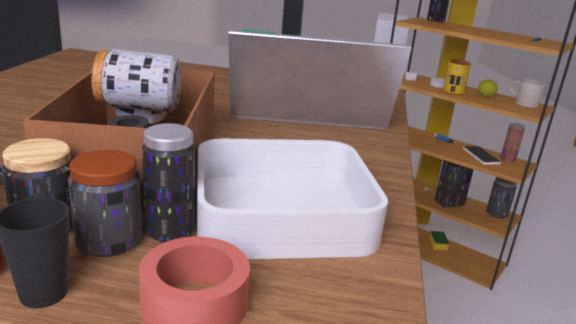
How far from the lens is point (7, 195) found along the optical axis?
0.605m

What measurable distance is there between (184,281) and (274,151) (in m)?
0.293

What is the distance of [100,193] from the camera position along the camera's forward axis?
562 mm

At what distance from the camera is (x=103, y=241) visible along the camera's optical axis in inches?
23.11

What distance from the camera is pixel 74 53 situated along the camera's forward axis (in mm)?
1448

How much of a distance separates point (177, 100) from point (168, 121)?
0.140m

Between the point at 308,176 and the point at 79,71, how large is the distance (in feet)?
2.473

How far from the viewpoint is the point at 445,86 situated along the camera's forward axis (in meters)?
1.803

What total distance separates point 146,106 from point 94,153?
0.201m

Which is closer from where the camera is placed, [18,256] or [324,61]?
[18,256]

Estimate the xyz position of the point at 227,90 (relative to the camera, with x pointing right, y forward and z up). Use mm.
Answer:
(-145, 1235, 169)

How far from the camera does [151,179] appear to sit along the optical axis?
0.601 meters

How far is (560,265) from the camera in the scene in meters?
2.056

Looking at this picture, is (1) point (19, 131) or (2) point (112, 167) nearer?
(2) point (112, 167)

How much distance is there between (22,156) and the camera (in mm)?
590

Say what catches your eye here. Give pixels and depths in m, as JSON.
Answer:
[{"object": "cup", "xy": [36, 249], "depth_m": 0.482}, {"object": "jar", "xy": [137, 80], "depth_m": 0.766}, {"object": "bin", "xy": [288, 187], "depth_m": 0.795}]

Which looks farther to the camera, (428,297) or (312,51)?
(428,297)

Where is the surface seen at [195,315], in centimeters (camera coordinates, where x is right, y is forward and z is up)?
(-8.6, 47.8, -14.2)
